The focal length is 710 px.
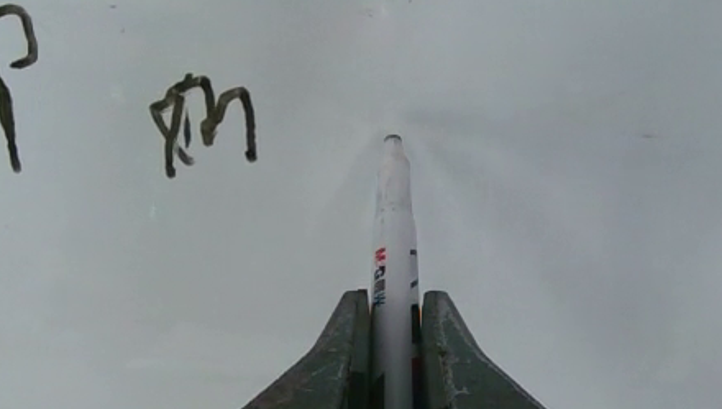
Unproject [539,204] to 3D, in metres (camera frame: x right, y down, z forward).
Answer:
(0.053, 0.000, 0.206)

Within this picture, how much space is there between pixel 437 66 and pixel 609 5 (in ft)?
0.15

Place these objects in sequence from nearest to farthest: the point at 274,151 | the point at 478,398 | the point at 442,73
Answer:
the point at 478,398 → the point at 442,73 → the point at 274,151

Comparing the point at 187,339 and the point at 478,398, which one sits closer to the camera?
the point at 478,398

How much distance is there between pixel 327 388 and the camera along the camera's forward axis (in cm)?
8.9

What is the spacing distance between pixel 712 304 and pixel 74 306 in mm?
219

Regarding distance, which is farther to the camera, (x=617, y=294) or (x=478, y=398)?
(x=617, y=294)

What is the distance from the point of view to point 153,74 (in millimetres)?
194

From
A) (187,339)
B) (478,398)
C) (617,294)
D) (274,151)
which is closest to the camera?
(478,398)

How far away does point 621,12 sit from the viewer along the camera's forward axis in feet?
0.55

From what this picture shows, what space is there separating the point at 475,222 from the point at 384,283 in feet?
0.27

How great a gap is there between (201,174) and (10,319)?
10.9 centimetres

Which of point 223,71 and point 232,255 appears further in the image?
point 232,255

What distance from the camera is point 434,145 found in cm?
19.7

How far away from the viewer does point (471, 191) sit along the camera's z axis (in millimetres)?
206

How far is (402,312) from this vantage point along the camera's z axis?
11.9 cm

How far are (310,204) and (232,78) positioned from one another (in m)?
0.05

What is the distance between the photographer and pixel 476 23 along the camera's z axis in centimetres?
17.3

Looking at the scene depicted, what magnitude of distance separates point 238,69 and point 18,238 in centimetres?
10.5

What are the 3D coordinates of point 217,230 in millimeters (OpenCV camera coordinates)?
(-45, 8, 228)

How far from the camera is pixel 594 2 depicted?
0.542ft

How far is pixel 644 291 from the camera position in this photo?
22.4 cm

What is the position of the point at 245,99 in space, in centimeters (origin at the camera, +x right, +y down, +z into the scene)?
(-3.1, -2.8, 19.5)
